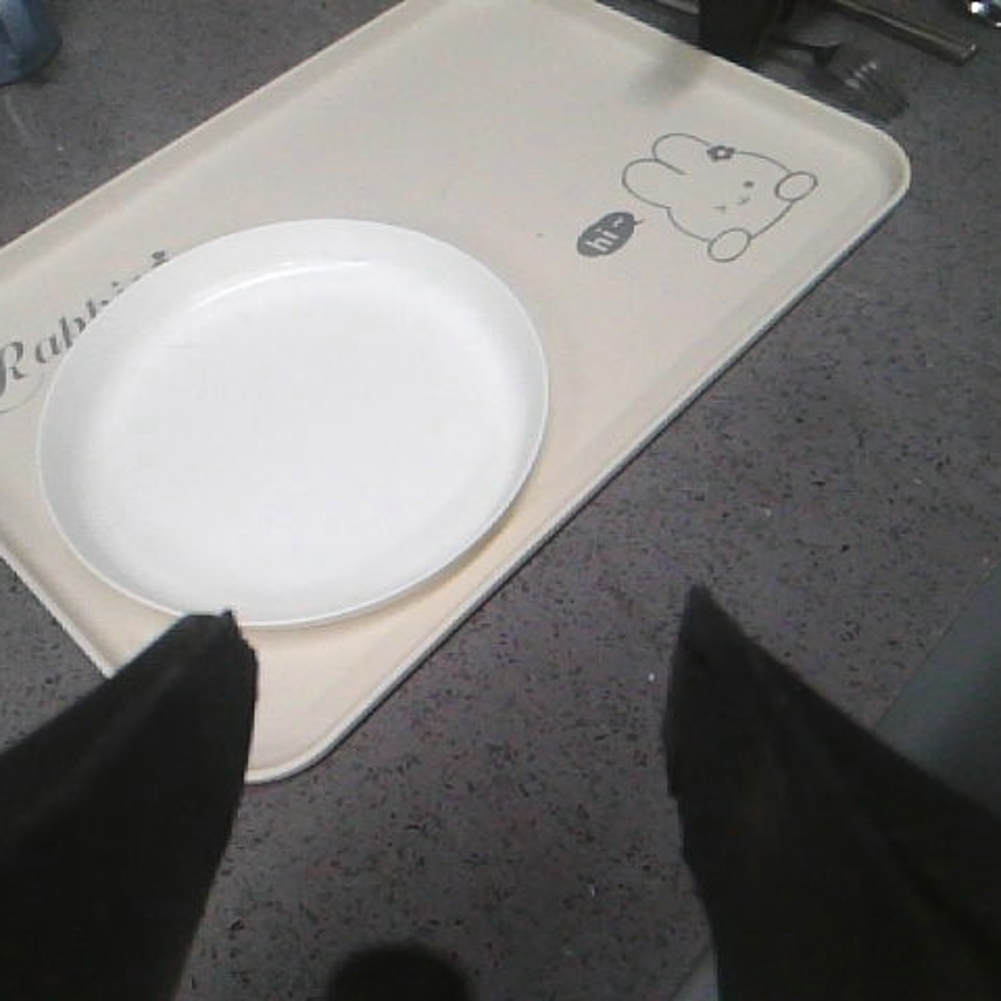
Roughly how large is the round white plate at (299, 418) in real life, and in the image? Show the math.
Actual span ≈ 18.2 cm
Edge pixels: (42, 486), (542, 361)
Apparent span = √((542 − 42)² + (486 − 361)²) = 515 px
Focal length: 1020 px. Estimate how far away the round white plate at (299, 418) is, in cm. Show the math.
Distance = focal length × actual span ÷ apparent span = 1020 × 18.2 ÷ 515 = 36.0 cm
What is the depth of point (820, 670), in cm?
31.9
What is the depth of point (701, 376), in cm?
38.1
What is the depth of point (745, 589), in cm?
33.7
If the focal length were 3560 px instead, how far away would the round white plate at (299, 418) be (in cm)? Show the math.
Distance = focal length × actual span ÷ apparent span = 3560 × 18.2 ÷ 515 = 125.8 cm
